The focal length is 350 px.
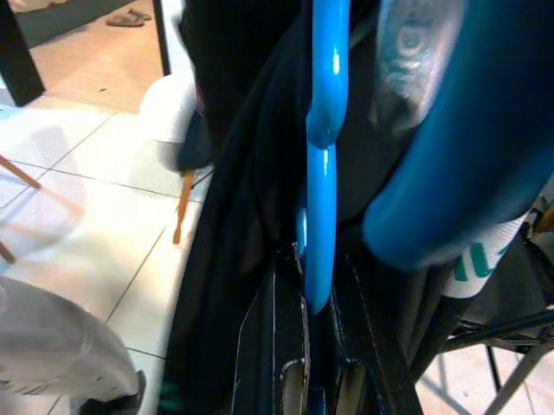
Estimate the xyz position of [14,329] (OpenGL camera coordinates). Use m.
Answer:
(-0.248, -0.124, -0.333)

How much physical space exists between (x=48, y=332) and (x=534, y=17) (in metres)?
0.449

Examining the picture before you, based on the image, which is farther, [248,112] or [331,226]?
[248,112]

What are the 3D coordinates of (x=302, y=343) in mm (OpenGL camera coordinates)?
(5, -27, -66)

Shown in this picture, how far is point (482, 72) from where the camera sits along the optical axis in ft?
0.289

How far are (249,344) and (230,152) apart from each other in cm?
5.6

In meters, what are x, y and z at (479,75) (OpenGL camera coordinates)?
(0.052, 0.032, -0.089)

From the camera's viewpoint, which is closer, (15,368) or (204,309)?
(204,309)

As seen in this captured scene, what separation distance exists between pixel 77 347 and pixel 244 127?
1.346 ft

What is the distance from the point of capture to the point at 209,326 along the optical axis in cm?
11.0

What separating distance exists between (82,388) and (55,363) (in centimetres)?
8.7

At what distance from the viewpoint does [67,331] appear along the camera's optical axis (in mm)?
387

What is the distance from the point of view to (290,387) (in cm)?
6.3

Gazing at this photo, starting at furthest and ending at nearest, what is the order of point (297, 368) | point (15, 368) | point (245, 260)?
point (15, 368) > point (245, 260) > point (297, 368)

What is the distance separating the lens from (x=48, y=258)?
3.270ft

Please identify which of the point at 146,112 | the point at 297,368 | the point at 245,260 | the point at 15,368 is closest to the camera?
the point at 297,368

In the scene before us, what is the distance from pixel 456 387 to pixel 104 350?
2.632ft

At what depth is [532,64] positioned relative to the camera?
0.082 metres

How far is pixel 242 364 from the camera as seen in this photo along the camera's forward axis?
68 mm

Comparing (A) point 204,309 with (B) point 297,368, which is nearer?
(B) point 297,368

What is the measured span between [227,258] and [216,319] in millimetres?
20

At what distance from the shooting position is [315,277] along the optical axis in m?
0.071

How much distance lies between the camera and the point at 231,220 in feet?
0.346
